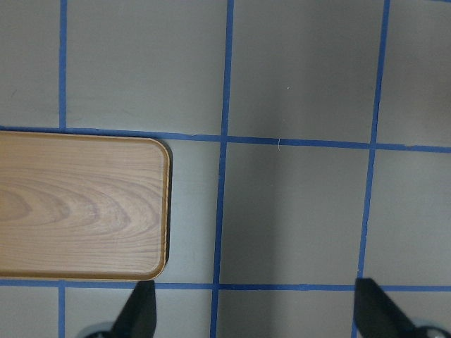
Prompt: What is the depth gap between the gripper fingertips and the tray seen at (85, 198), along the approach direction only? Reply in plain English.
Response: The tray seen at (85, 198): 13.4 in.

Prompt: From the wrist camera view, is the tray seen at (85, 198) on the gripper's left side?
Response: Yes

